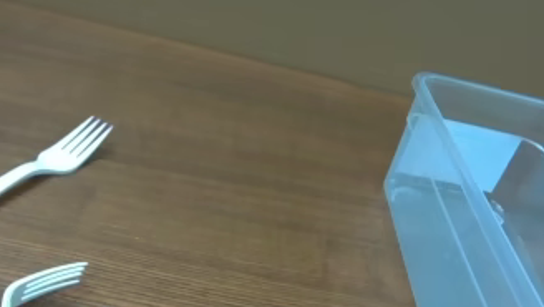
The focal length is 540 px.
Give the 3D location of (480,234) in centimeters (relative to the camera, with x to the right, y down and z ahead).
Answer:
(10.5, 4.1, 27.1)

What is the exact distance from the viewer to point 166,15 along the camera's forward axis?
590mm

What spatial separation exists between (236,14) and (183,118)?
174 millimetres

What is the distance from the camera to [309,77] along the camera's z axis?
2.003 feet

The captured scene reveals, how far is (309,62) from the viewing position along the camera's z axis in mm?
616

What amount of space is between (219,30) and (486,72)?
0.997ft

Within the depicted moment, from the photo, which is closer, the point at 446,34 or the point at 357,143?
the point at 357,143

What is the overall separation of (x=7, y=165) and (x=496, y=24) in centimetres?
49.9

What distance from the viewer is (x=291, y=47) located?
1.992 feet

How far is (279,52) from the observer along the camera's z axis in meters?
0.610

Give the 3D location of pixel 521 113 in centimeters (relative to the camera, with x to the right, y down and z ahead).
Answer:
(19.7, -3.1, 42.9)

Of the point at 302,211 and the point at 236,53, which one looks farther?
the point at 236,53

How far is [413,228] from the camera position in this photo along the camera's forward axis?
37.6cm

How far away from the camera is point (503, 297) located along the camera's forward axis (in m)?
0.240

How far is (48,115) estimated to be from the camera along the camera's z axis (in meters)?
0.421

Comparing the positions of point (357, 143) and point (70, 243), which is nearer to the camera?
point (70, 243)

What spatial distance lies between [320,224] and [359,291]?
0.209 feet

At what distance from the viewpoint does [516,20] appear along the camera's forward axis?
0.584 meters

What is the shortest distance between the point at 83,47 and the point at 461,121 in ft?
1.181

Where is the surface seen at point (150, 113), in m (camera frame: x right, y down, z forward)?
(-0.104, -0.034, 0.461)

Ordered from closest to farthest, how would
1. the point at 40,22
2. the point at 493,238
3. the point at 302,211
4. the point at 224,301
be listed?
the point at 493,238, the point at 224,301, the point at 302,211, the point at 40,22

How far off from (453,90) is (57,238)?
0.301 m

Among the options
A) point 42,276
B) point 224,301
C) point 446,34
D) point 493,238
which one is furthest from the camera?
point 446,34
